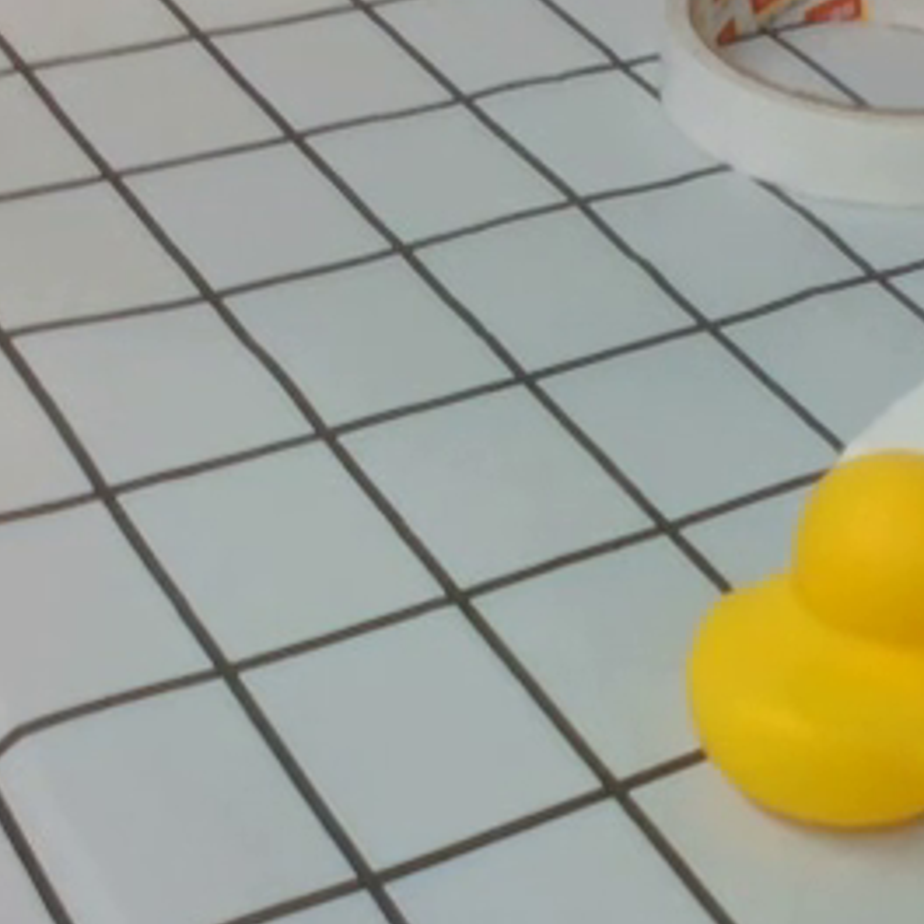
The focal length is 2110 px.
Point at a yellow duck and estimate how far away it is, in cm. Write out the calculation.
Location: (845, 694)
Endpoints: (830, 475), (858, 824)
Size in pixels = sqrt((858 - 830)**2 + (824 - 475)**2) = 350 px
Real size ~ 5.0 cm
Depth = focal length * real size / size in pixels = 2110 * 5.0 / 350 = 30.1 cm
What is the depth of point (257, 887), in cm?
28.2
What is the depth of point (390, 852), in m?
0.288
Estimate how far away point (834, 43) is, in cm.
48.1
